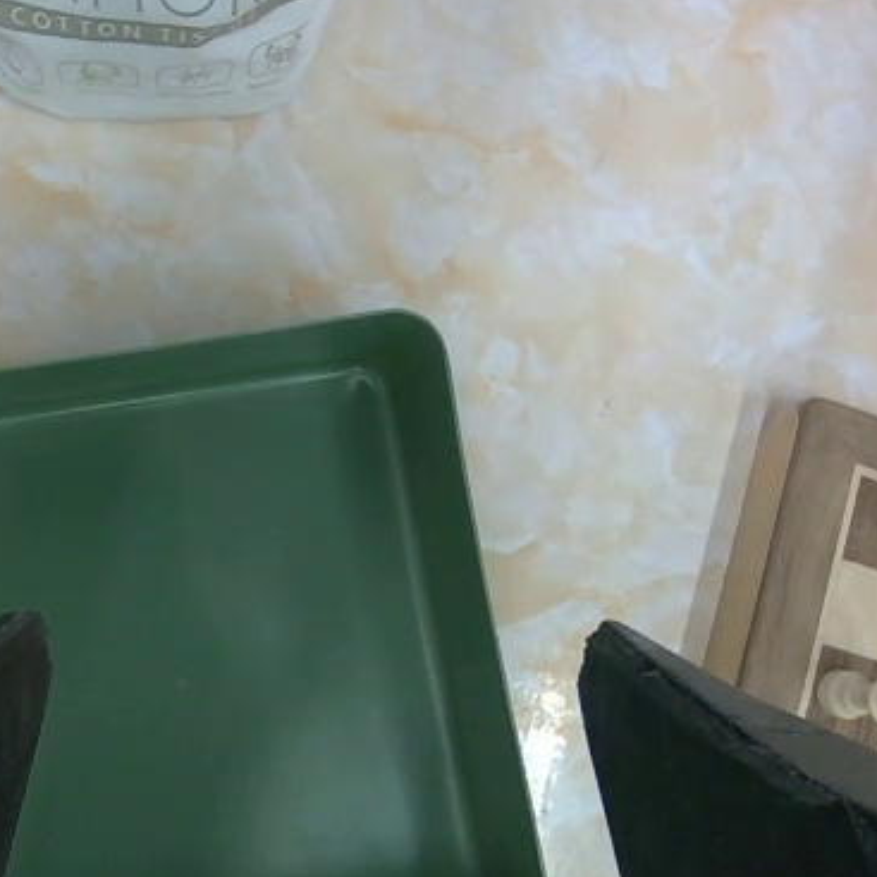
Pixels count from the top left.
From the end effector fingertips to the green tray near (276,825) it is 17.7cm.
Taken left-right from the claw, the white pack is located 6.4cm to the left.
